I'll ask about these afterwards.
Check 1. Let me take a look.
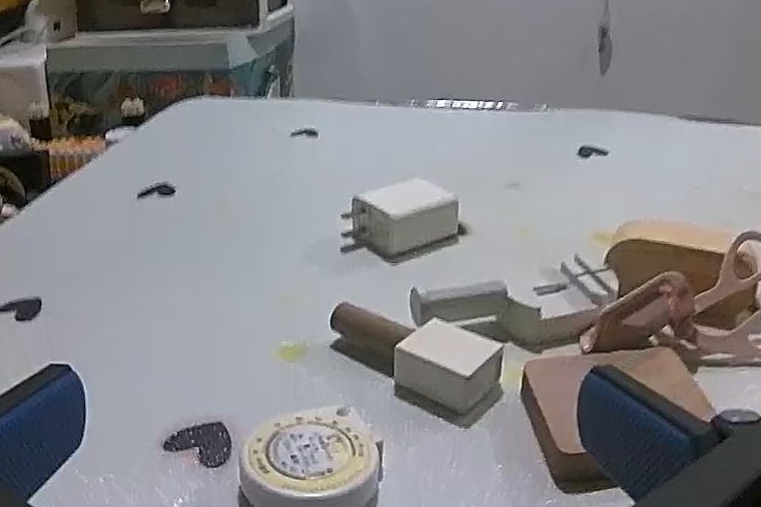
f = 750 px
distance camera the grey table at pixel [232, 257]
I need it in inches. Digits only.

17.9

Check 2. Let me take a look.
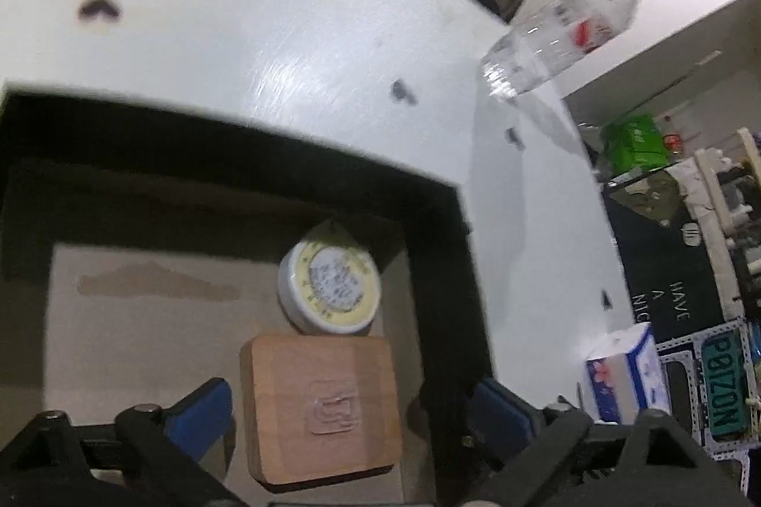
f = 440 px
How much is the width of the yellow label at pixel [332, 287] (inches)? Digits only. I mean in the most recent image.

2.1

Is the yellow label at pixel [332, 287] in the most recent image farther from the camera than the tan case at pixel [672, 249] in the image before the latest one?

No.

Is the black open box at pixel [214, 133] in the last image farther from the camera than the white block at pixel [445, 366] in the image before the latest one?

No.

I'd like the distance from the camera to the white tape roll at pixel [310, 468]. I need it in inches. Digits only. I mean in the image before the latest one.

10.2

